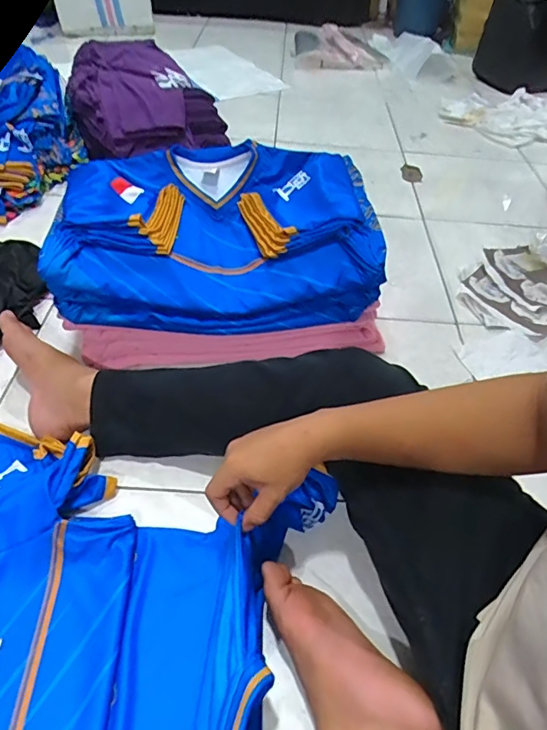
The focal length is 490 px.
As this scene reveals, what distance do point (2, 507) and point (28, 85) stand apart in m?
1.087

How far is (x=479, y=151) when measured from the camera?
69.60 inches

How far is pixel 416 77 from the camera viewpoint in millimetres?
2015

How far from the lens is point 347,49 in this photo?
2.134 meters

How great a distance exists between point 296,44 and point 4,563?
221.7cm

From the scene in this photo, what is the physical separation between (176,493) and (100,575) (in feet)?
0.462

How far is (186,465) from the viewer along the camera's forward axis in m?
0.721

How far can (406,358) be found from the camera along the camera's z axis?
91.7 centimetres

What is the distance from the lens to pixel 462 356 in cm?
91.6

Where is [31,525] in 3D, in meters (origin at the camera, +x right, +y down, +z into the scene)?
(-0.298, 0.197, 0.610)

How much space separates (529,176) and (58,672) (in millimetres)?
1775

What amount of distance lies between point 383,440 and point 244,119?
1.483 m

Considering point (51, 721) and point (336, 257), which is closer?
point (51, 721)

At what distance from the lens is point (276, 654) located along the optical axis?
1.865 ft

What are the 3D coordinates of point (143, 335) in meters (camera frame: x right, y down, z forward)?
(-0.215, -0.050, 0.816)

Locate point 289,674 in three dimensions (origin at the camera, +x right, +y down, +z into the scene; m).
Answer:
(0.018, 0.349, 0.557)

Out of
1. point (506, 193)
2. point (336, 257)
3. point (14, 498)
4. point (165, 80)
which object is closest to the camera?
point (14, 498)

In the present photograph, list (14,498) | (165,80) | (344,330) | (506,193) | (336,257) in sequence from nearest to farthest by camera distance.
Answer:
(14,498)
(336,257)
(344,330)
(165,80)
(506,193)

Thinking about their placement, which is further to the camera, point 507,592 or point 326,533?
point 326,533

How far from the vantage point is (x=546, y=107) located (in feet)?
6.152

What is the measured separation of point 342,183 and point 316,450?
552 mm

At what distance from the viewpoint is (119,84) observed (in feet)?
3.983
